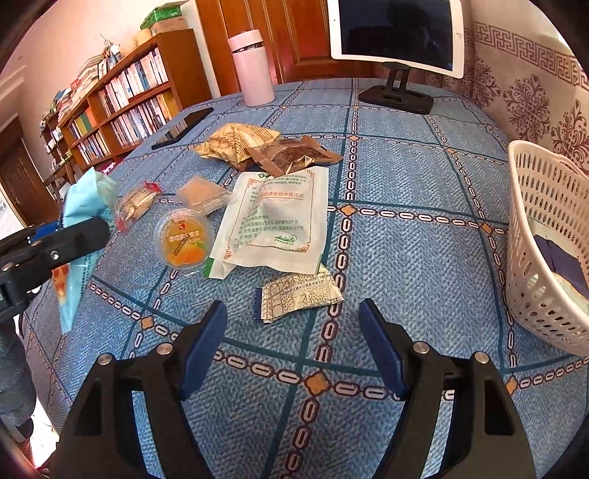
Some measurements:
Of pixel (x=277, y=224) and pixel (x=317, y=156), the more distant from the viewpoint is pixel (x=317, y=156).
From the viewpoint of this photo, pixel (x=366, y=357) is 0.106 m away.
The distance separating pixel (x=396, y=150) and pixel (x=366, y=357) is roughly 0.212 m.
Measured from the camera, pixel (x=352, y=205) is 0.176 m away.
From where the picture was taken, pixel (x=363, y=319) is about 0.106 m away.
